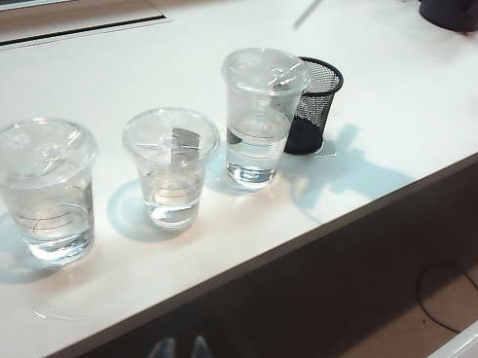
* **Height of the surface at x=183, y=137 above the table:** 103 mm.
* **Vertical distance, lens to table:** 380 mm.
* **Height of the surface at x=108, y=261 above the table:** 0 mm.
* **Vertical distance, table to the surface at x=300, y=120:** 55 mm.
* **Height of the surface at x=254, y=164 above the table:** 43 mm.
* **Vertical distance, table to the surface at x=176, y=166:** 100 mm.
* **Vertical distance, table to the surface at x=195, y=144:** 101 mm.
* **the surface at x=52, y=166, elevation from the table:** 122 mm.
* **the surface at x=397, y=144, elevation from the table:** 0 mm.
